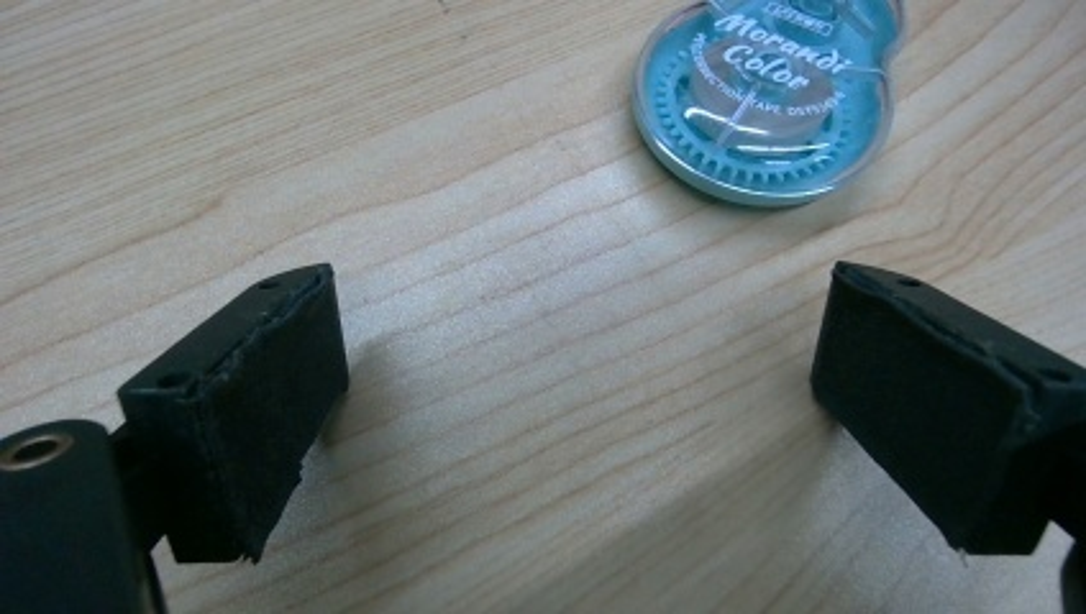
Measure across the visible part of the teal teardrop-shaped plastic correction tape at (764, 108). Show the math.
Real size ≈ 4.9 cm
Opposite edges: (633, 103), (890, 103)
Apparent size = 890 − 633 = 257 px
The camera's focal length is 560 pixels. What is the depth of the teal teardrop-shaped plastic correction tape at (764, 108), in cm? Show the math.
Distance from the camera = focal length × real size ÷ apparent size = 560 × 4.9 ÷ 257 = 10.7 cm
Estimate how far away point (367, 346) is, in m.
0.099
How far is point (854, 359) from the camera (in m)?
0.080
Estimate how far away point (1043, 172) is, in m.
0.116
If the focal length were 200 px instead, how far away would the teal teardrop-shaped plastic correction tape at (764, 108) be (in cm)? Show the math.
Distance from the camera = focal length × real size ÷ apparent size = 200 × 4.9 ÷ 257 = 3.8 cm
